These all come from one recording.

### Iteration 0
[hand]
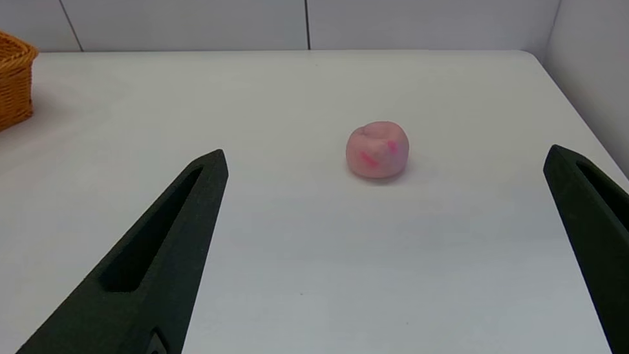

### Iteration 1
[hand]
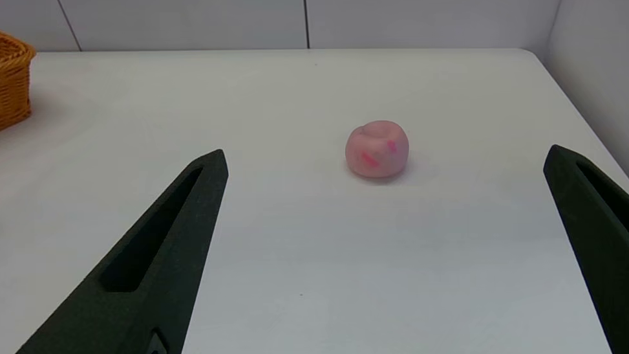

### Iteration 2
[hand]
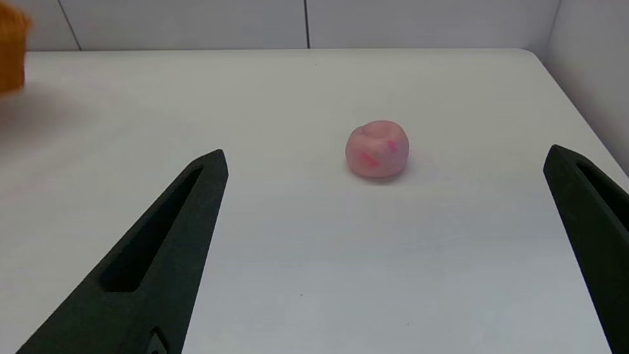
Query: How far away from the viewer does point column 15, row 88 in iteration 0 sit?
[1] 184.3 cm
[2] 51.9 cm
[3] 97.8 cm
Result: 2
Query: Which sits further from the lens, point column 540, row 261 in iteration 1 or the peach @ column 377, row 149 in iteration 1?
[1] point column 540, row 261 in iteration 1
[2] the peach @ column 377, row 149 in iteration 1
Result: 2
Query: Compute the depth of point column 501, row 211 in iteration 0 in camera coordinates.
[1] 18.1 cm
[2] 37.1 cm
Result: 2
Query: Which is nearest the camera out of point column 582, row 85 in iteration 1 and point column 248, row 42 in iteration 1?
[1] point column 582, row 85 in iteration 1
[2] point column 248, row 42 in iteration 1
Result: 1
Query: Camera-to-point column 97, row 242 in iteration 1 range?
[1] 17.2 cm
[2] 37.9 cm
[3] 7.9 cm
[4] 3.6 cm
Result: 2
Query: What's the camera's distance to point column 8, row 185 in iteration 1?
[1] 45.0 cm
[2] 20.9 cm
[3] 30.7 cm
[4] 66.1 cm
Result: 1
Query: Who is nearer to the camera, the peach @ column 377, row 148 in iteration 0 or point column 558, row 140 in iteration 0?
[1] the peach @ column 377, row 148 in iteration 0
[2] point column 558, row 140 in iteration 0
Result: 1
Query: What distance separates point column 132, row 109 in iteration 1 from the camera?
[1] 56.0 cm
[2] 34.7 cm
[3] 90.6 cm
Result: 1
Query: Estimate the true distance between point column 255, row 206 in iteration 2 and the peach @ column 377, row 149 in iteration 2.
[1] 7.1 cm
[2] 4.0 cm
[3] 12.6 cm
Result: 3
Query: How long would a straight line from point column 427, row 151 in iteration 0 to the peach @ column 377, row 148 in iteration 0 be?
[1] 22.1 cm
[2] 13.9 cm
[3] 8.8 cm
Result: 3
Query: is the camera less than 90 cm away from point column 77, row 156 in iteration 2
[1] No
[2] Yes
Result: 2
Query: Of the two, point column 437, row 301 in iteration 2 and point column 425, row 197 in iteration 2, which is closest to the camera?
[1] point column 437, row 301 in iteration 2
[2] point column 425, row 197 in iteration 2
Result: 1
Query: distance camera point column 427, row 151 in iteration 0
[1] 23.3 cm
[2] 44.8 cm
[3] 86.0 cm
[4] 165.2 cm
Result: 2
